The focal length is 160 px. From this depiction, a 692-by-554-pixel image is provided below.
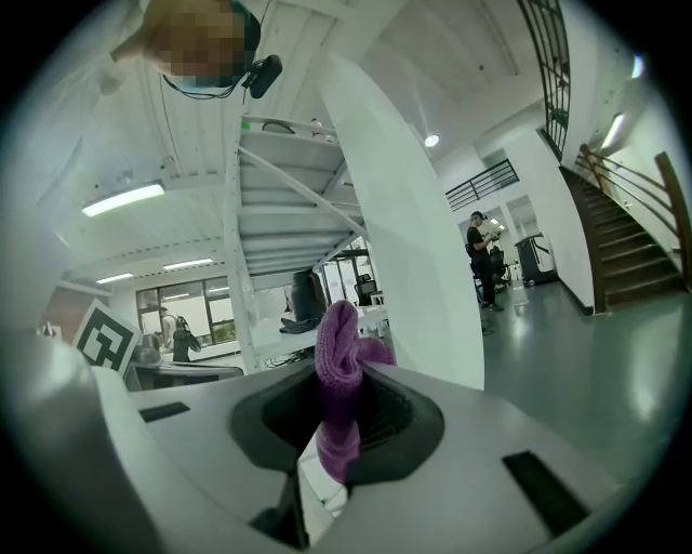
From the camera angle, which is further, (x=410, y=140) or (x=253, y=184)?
(x=253, y=184)

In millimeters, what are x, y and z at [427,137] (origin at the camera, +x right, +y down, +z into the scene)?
(2542, -4195, 3615)

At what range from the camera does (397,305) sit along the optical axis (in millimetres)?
485

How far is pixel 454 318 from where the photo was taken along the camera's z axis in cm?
35.8

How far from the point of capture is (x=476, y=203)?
3.97 metres

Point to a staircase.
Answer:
(633, 245)

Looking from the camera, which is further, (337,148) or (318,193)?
(318,193)

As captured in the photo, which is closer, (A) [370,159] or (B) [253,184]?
(A) [370,159]

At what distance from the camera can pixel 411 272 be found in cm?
42.2

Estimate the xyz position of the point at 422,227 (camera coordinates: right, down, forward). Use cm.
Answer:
(19.9, -12.7, 37.2)

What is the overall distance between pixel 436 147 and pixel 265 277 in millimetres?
6045

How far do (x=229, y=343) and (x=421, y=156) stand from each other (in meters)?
5.85

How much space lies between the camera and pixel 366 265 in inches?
217.28

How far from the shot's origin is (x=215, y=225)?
8.641ft

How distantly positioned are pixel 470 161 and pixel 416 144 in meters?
5.72

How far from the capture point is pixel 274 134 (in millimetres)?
543

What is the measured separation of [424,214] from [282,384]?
442mm

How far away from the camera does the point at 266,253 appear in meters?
0.86
